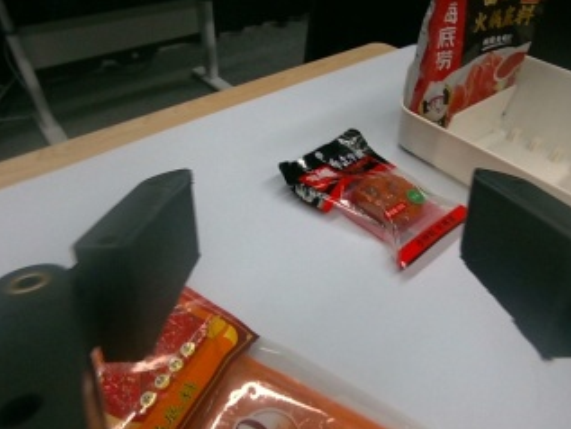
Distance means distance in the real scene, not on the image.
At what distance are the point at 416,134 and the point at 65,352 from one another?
392mm

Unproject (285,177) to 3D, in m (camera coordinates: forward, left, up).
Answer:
(0.354, 0.000, 0.033)

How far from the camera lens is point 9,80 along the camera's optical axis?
1784mm

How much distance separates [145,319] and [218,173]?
316mm

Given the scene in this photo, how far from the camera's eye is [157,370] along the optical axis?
0.763 ft

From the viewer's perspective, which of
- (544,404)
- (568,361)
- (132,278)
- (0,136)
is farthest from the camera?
(0,136)

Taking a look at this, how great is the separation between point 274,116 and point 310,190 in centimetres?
16.1

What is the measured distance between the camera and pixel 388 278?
0.981ft

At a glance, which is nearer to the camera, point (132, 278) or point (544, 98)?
point (132, 278)

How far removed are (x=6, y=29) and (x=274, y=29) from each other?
1673 mm

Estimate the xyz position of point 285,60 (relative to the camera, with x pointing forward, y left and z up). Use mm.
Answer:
(2247, -2, 890)

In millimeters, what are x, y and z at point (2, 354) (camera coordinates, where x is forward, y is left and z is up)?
(56, 39, -19)

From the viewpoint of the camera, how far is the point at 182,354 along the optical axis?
240 millimetres

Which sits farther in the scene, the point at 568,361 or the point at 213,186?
the point at 213,186

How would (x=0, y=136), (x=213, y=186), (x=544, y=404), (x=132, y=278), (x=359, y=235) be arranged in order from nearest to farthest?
(x=132, y=278) < (x=544, y=404) < (x=359, y=235) < (x=213, y=186) < (x=0, y=136)

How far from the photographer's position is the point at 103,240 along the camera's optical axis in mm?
75

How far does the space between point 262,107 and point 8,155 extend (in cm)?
143.6

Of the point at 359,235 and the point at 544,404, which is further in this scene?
the point at 359,235

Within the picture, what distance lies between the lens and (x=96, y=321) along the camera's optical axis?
77 millimetres

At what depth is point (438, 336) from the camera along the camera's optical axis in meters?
0.264

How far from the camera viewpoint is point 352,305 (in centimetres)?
28.1

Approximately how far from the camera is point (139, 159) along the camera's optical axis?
1.314 feet

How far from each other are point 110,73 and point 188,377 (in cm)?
217.4
